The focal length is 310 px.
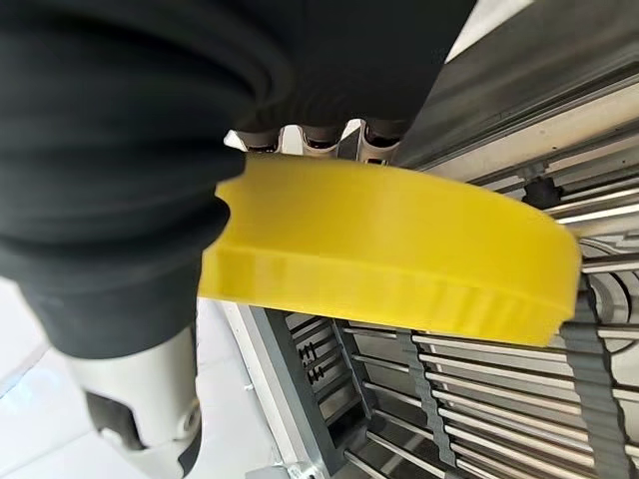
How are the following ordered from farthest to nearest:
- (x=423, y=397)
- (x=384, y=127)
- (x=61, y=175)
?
(x=423, y=397), (x=384, y=127), (x=61, y=175)

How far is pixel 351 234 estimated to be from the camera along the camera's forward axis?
0.10 meters

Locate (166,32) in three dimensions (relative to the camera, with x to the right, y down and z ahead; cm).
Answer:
(-1.9, -3.0, 4.3)

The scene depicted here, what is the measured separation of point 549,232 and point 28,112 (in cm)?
14.5

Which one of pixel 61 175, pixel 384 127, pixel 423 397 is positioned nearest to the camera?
pixel 61 175

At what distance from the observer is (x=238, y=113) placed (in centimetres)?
6.2

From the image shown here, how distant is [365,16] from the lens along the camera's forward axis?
0.06m

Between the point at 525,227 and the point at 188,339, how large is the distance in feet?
0.38

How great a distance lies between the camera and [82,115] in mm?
43

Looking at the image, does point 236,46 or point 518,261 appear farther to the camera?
point 518,261

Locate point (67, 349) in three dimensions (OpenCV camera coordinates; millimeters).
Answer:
(-50, 20, 67)

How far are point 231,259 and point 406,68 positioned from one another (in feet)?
0.24

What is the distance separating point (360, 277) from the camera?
101mm

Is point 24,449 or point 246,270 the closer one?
point 246,270

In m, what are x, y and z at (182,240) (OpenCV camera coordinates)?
(-0.024, -0.003, 0.061)

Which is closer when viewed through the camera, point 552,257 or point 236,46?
point 236,46

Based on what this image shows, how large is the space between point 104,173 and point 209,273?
6.7cm

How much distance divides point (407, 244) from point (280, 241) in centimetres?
4.1

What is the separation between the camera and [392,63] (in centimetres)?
7.5

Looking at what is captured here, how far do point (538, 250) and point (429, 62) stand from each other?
77 mm

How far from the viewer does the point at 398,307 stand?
4.15 inches

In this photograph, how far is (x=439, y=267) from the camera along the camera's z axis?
100mm

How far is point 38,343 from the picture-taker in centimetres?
33.8
